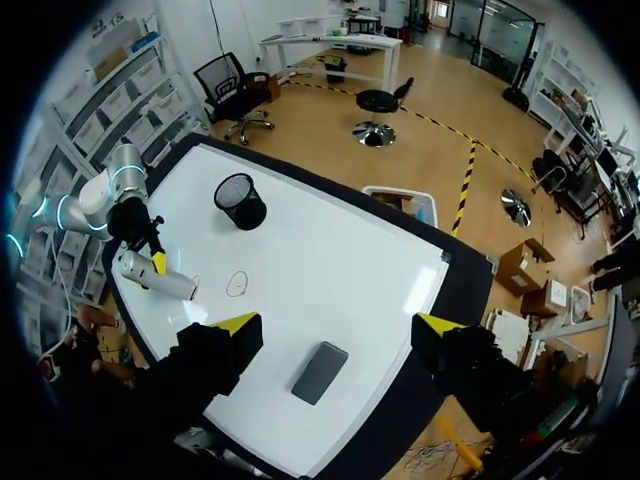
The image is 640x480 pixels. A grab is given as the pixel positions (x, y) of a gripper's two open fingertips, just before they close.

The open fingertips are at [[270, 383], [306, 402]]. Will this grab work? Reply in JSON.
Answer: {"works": false, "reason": "slips"}

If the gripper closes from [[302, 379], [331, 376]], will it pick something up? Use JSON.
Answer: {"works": false, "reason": "too_narrow"}

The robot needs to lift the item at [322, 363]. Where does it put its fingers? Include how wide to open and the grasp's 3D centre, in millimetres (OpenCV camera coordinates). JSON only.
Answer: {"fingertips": [[303, 361], [338, 381]], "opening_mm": 70, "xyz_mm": [-20, 228, 313]}

